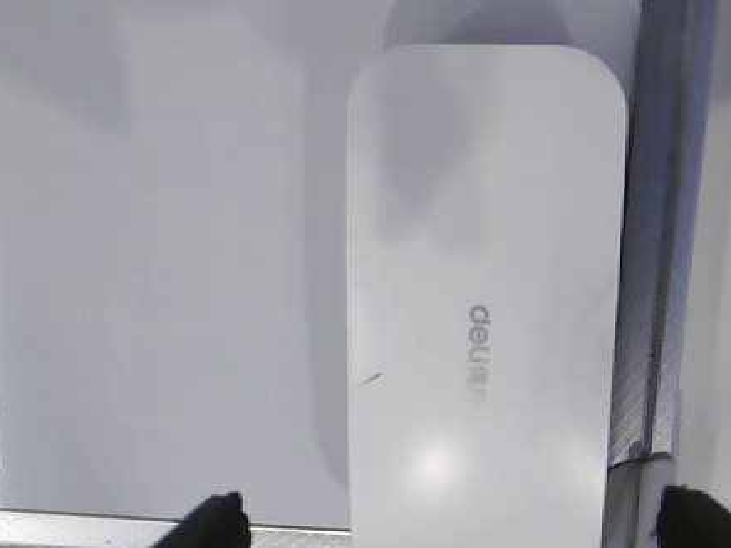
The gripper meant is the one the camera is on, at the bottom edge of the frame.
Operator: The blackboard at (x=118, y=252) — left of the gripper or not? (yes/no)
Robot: Yes
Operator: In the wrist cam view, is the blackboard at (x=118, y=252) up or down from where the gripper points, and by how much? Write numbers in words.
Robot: Ten millimetres up
